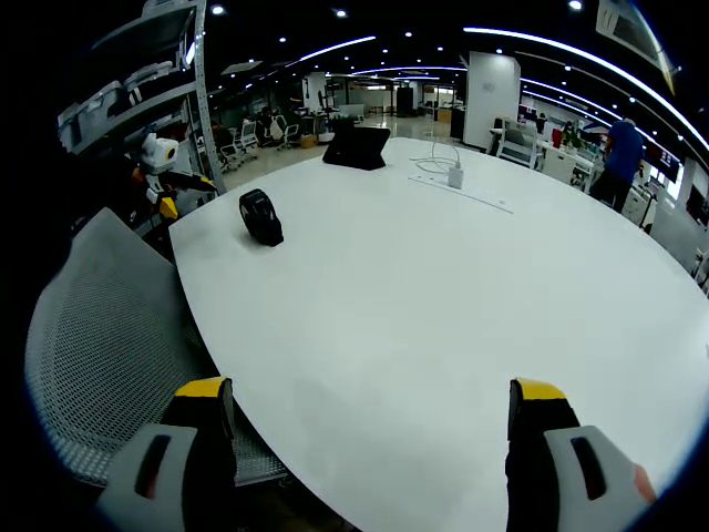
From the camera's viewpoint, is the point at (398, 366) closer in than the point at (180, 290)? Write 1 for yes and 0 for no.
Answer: 1
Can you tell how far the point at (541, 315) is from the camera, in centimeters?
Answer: Looks like 24.5 centimetres.
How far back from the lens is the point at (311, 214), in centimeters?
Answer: About 46.3 centimetres from the camera.
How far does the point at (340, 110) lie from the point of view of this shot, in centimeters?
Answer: 458.2 centimetres.
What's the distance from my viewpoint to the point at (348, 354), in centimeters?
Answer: Somewhere near 23.1 centimetres.
